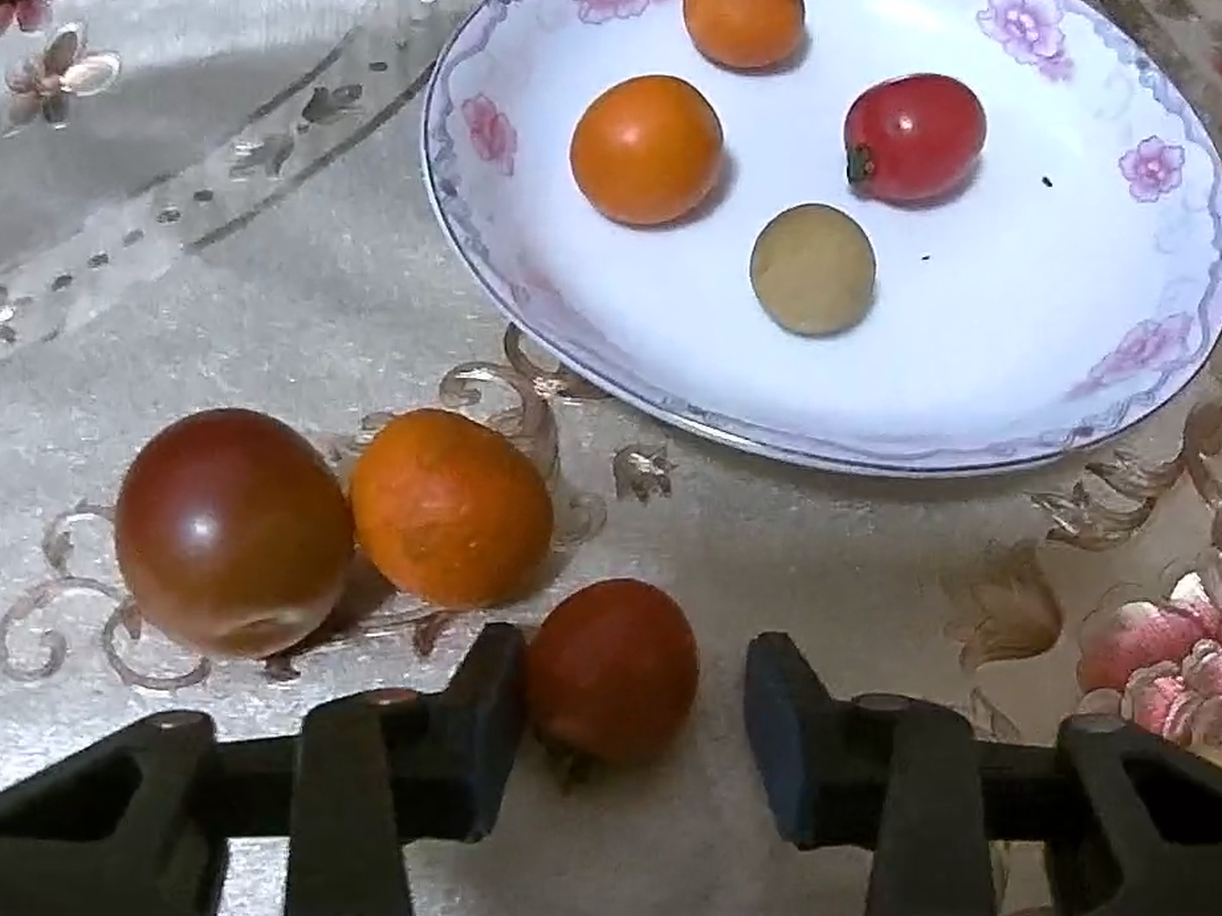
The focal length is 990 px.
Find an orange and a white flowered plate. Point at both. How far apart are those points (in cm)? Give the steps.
Orange: pixel (455, 517), depth ≈ 15.2 cm
White flowered plate: pixel (1059, 296), depth ≈ 20.6 cm
Difference in the image plane ≈ 13.1 cm
Depth difference = 20.6 - 15.2 = 5.4 cm
Straight-line distance = √(difference in the image plane² + depth difference²) = √(13.1² + 5.4²) = 14.2 cm
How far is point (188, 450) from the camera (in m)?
0.145
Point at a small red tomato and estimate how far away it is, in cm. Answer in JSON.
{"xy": [919, 127], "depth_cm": 20.4}
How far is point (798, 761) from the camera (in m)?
0.105
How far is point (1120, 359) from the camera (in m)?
0.180
